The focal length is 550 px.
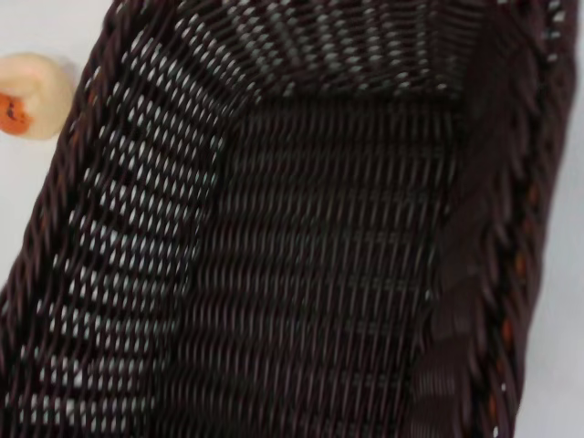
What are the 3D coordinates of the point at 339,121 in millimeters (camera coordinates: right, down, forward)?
(25, -59, 331)

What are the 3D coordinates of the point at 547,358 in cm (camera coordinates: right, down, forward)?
(12.7, 7.0, 28.4)

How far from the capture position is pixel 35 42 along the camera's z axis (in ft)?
1.382

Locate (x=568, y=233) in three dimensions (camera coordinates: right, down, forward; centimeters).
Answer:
(14.3, 0.7, 29.5)

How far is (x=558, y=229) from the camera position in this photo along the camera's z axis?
0.297 metres

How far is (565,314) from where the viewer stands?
28.6 centimetres

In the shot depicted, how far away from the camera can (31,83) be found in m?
0.357

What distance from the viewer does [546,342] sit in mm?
286

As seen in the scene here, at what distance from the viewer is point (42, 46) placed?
417mm

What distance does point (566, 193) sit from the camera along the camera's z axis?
0.299 meters

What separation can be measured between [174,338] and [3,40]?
0.915ft

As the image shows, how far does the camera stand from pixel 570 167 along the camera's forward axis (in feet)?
0.990

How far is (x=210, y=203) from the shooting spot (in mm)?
346
